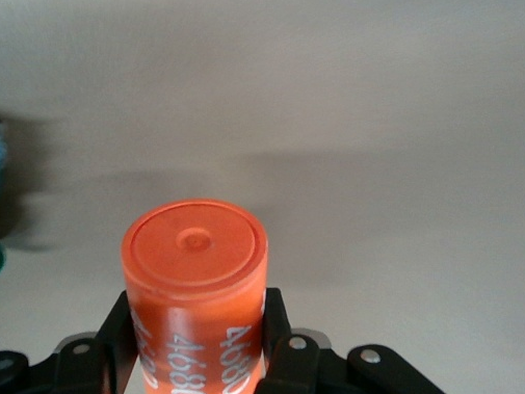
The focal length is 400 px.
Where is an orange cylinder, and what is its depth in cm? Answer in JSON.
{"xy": [194, 253], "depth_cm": 12.2}
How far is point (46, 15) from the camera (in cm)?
16.1
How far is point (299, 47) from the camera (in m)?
0.168
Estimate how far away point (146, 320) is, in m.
0.120
